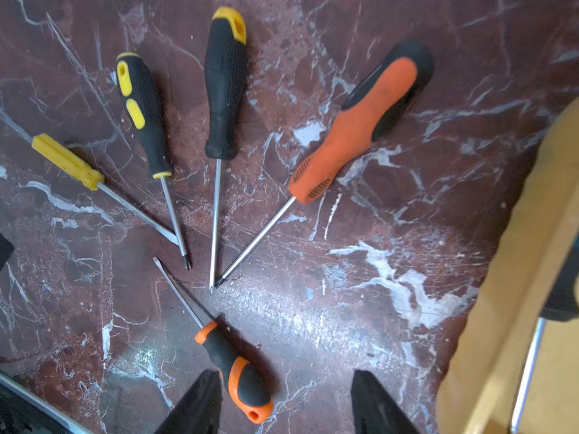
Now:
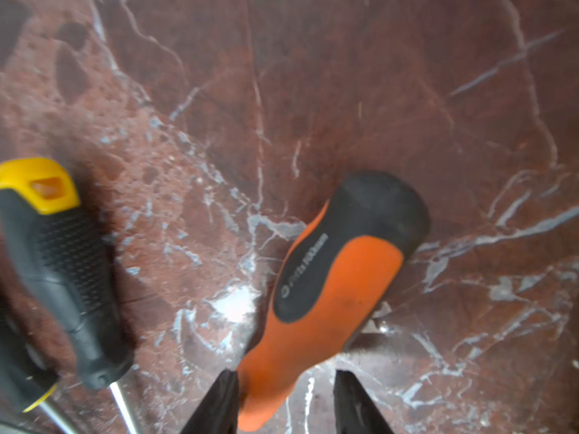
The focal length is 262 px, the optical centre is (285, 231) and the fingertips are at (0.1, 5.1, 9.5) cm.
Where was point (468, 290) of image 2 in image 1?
[448, 144]
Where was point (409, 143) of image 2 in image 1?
[434, 49]
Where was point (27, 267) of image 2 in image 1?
[217, 62]
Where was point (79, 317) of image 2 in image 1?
[224, 106]
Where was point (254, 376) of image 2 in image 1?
[313, 160]
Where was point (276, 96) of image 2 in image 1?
[369, 11]
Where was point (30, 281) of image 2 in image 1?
[215, 71]
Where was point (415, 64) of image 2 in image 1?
[445, 6]
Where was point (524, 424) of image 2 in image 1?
[465, 246]
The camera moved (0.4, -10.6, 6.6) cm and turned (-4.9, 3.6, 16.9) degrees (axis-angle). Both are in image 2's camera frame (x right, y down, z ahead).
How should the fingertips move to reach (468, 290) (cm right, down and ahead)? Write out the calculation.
Same point in image 1: (448, 144)
Lens distortion: small
Corrected for the turn = (448, 144) rotated by (4.9, -3.6, -16.9) degrees = (397, 80)
Shift in y = 80 - 290 = -210 px
Pixels from centre = 80 - 231 = -151 px
Depth = (focal length * move down - pixels from centre * move ahead) / shift = (262 * (-10.6) - (-151) * 6.6) / (-210) = (-2777.2 - (-996.6)) / (-210) = -1780.6 / (-210) = 8.5 cm
Right of the camera = (x - centre x) * depth / focal length = (468 - 285) * 8.5 / 262 = 5.9 cm
Down from the camera = (y - centre y) * depth / focal length = (290 - 231) * 8.5 / 262 = 1.9 cm
From the fingertips = (right, down, depth) - fingertips = (5.9, 1.9, 8.5) - (0.1, 5.1, 9.5) = (5.8, -3.2, -1.0) cm
Would the fingertips close on that exact spot? no
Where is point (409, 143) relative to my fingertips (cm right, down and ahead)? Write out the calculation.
Same point in image 1: (434, 49)
Lens distortion: small, but non-square pixels can throw off triangulation
Depth by eye ~ 8.2 cm
Right of the camera ~ 3.9 cm
Down from the camera ~ -2.6 cm
From the fingertips = (right, down, depth) - fingertips = (3.9, -2.6, 8.2) - (0.1, 5.1, 9.5) = (3.8, -7.7, -1.3) cm
Would the fingertips close on that exact spot? no
